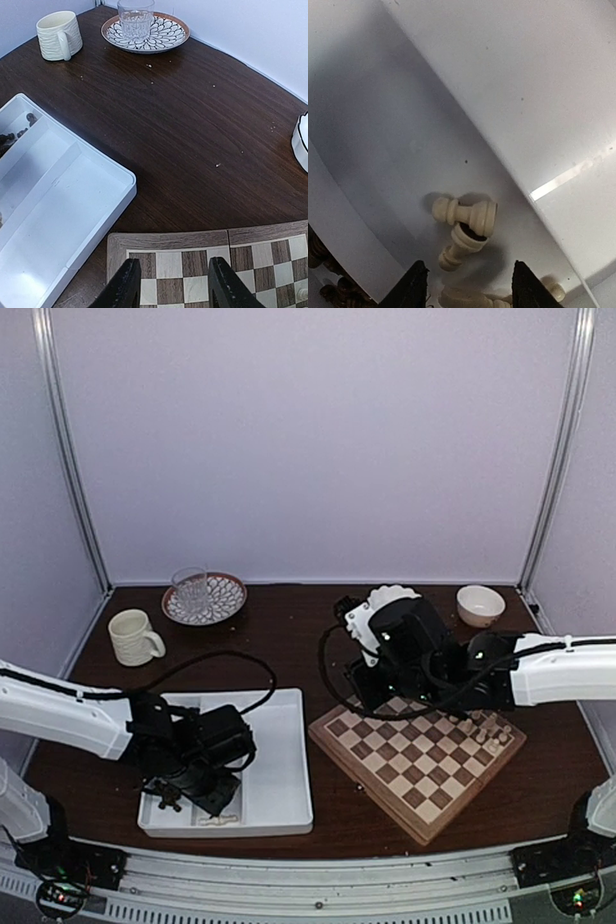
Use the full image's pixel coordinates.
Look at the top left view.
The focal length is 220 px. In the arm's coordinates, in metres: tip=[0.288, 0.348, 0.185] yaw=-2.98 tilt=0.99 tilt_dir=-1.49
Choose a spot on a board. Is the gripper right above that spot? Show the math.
Board: pixel (174, 239)
Going straight down, the gripper lands at: (160, 274)
Offset right in the image ~ 0.016 m
Offset up in the image ~ 0.041 m
Image right, in the arm's axes = (cos(yaw), sin(yaw)) = (cos(-2.98), sin(-2.98)) = (-0.987, -0.161)
Image up, in the arm's axes = (-sin(yaw), cos(yaw)) = (0.161, -0.987)
Move = offset right * image right + offset up * image up = 0.016 * (-0.987, -0.161) + 0.041 * (0.161, -0.987) = (-0.009, -0.043) m
New position = tip + move = (0.288, 0.348) + (-0.009, -0.043) = (0.279, 0.305) m
Length of the move = sqrt((-0.009)**2 + (-0.043)**2) = 0.044 m
Lined up (within 0.02 m)? 0.044 >= 0.02, so no
